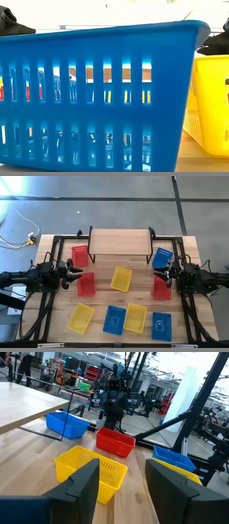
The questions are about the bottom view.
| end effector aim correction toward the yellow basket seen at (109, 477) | left: 1.6cm, then down: 18.5cm |
